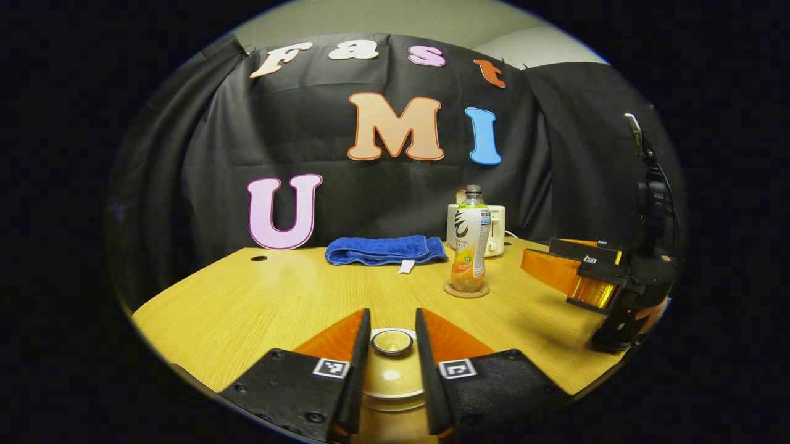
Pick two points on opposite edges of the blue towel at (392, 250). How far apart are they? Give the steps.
True span ≈ 33.1 cm
Edge pixels: (325, 253), (443, 248)
Span in pixels = √((443 − 325)² + (253 − 248)²) = 118 px
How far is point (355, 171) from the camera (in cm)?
64.0
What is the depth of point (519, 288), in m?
0.278
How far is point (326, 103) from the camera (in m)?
0.579
